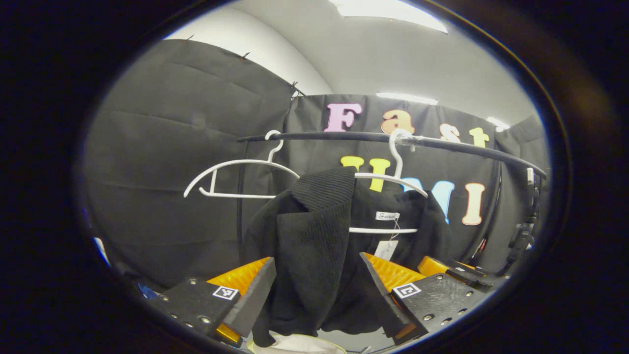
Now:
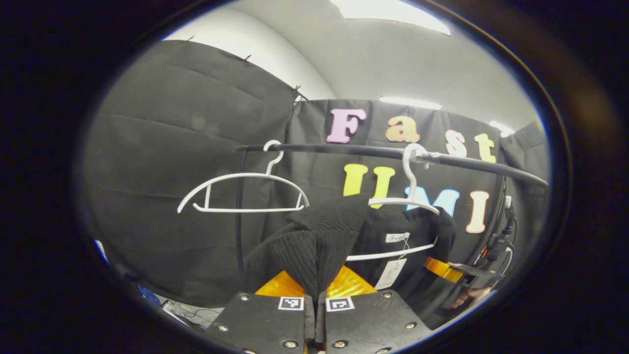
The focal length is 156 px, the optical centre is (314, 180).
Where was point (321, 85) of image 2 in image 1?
[318, 81]
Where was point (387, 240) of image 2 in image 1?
[377, 217]
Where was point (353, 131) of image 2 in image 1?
[349, 124]
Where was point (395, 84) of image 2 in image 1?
[392, 79]
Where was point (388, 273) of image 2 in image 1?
[380, 254]
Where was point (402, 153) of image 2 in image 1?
[389, 137]
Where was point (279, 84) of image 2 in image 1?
[277, 80]
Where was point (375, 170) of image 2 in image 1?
[371, 162]
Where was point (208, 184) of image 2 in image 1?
[214, 169]
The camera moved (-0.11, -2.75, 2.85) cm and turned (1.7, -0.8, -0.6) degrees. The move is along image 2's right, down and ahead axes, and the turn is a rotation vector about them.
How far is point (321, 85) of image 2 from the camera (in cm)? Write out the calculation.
Same point in image 1: (318, 81)
Lens distortion: too large to triangulate
Depth by eye ≈ 214.0 cm
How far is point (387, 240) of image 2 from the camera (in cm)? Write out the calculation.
Same point in image 1: (377, 217)
Lens distortion: too large to triangulate
Depth by eye ≈ 22.6 cm
